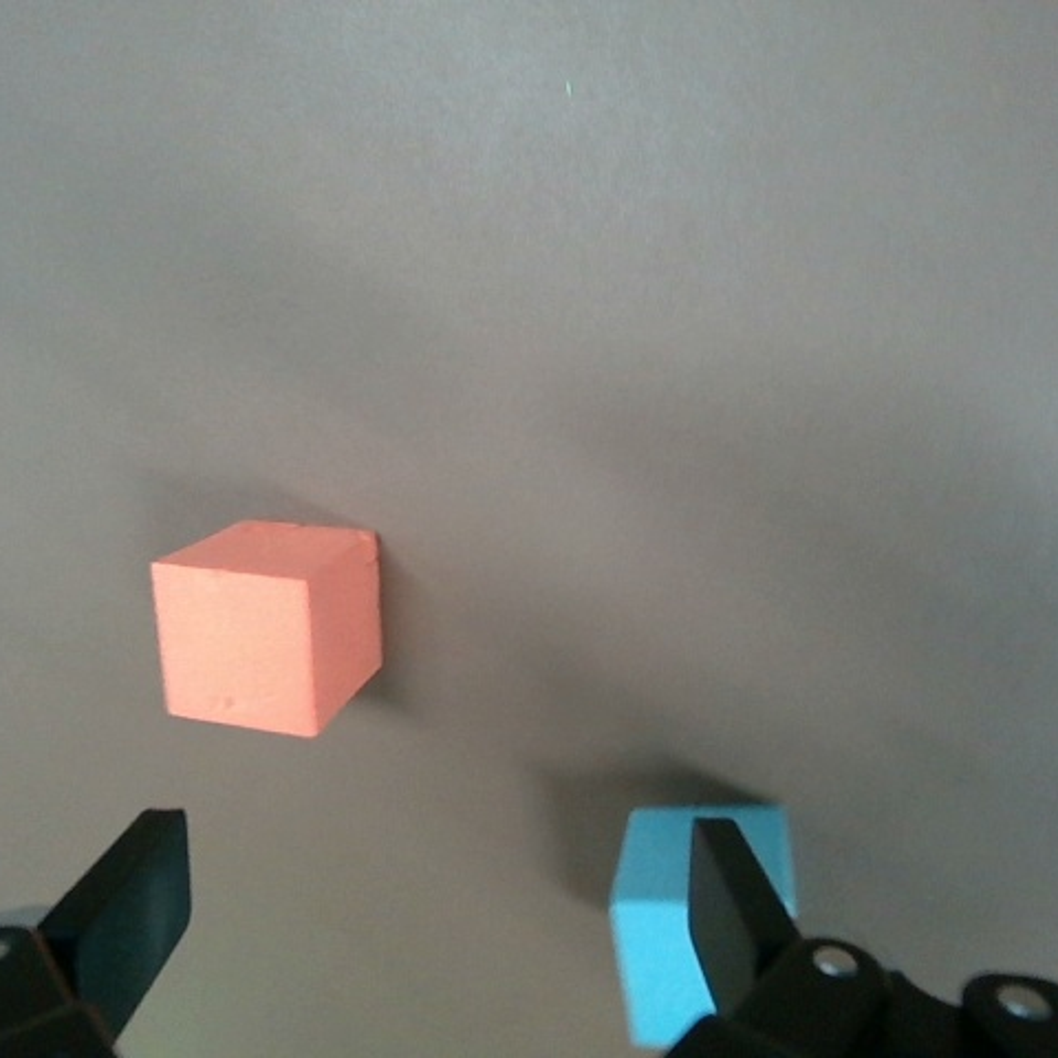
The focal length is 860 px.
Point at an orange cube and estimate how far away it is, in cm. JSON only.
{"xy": [267, 631], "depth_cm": 29.2}
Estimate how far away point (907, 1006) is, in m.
0.103
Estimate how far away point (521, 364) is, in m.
0.306
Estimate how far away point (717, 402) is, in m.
0.293
